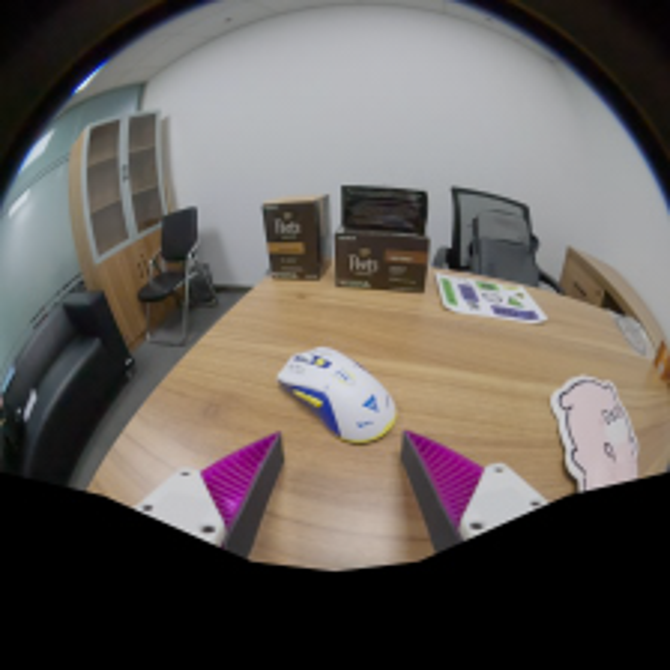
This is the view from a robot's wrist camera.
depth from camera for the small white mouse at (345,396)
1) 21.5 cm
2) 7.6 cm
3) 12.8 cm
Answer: 1) 21.5 cm
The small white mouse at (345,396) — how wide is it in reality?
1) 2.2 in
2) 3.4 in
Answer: 1) 2.2 in
